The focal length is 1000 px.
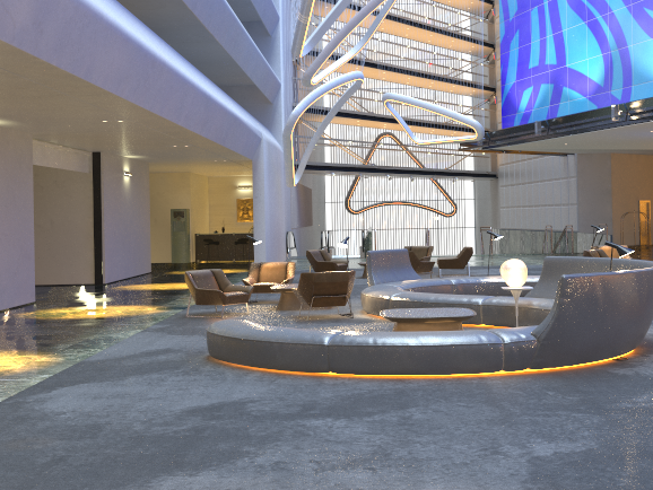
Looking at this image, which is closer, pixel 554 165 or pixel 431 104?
pixel 431 104

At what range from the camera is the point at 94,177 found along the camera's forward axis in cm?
2595

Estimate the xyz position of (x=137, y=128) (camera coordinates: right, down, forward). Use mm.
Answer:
(-3731, -2310, 19769)

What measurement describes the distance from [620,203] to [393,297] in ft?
107

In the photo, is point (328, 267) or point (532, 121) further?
point (532, 121)

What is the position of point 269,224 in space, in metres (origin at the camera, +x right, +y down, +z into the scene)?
(-1.85, -0.68, 32.53)

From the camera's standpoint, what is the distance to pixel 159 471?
653 centimetres

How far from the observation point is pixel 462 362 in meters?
9.87

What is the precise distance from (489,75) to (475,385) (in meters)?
51.0

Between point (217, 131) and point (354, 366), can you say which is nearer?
point (354, 366)

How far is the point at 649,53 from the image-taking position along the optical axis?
30.0 m

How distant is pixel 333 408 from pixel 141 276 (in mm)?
21928

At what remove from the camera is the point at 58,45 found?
1153cm

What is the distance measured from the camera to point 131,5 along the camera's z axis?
23595 millimetres

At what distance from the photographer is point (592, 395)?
8780 mm

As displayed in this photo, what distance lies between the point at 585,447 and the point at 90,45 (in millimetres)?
8382

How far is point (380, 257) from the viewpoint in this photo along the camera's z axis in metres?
18.2

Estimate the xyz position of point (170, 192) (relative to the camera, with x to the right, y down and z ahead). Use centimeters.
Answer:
(-600, -202, 3851)

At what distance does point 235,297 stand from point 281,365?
633cm

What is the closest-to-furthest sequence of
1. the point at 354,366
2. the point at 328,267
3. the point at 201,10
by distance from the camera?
the point at 354,366
the point at 201,10
the point at 328,267

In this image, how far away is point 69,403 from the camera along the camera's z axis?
29.6 ft

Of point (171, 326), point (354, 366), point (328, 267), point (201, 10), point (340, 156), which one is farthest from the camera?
point (340, 156)

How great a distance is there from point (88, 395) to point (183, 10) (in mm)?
16574
